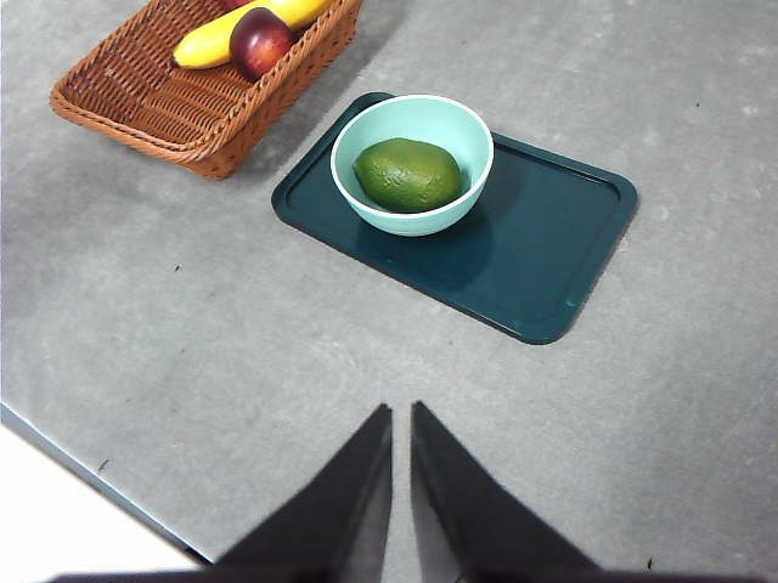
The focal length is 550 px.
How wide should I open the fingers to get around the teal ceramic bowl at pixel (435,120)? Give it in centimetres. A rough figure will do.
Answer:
Roughly 12 centimetres
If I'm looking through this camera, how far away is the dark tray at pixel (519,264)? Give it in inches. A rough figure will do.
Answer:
Roughly 16 inches
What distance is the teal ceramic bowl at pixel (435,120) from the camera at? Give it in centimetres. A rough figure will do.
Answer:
Roughly 44 centimetres
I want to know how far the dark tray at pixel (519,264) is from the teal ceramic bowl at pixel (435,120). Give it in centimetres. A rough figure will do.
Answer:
Roughly 13 centimetres
